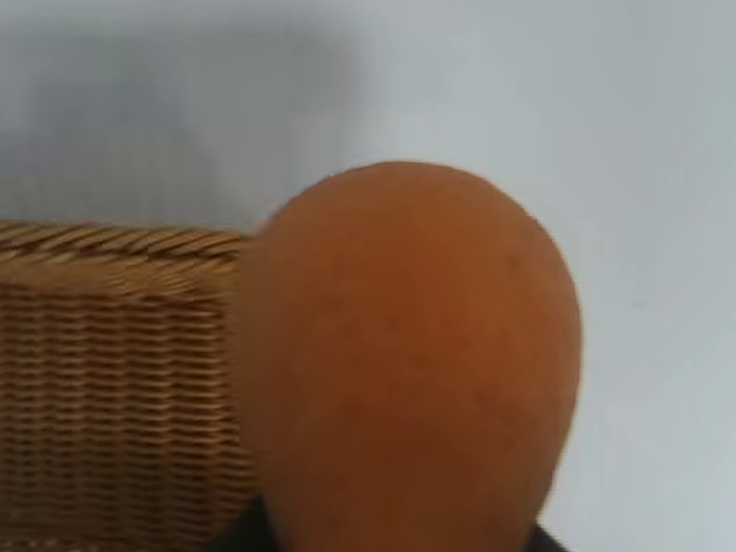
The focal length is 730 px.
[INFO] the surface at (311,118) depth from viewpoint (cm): 32.6
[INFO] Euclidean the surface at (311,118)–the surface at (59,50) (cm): 12.5
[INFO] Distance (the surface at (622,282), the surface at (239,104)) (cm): 18.5
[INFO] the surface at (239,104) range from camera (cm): 33.1
